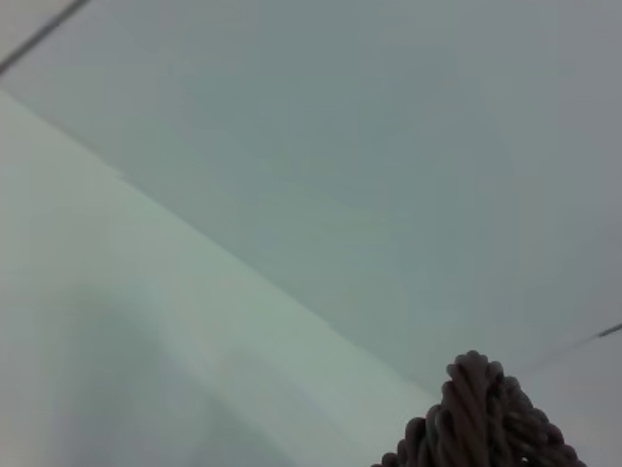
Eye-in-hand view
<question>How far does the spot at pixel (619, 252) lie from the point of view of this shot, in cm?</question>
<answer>The spot at pixel (619, 252) sits about 54.3 cm away.</answer>
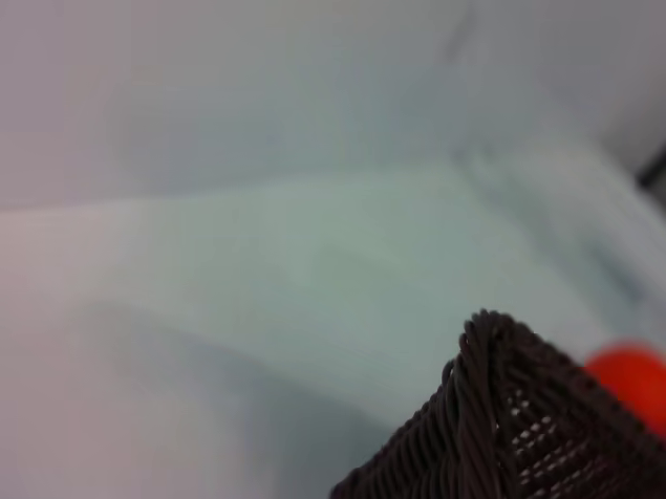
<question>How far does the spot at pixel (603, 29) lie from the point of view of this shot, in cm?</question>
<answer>The spot at pixel (603, 29) sits about 60.1 cm away.</answer>
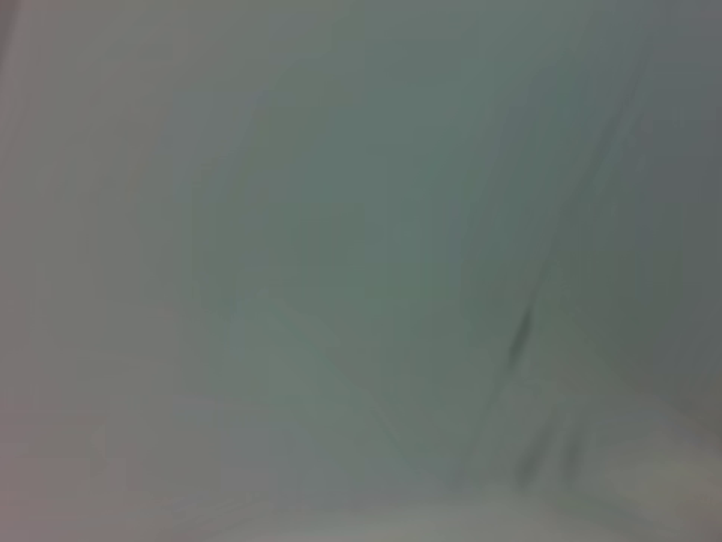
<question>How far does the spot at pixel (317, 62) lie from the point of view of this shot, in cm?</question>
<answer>The spot at pixel (317, 62) sits about 38.0 cm away.</answer>
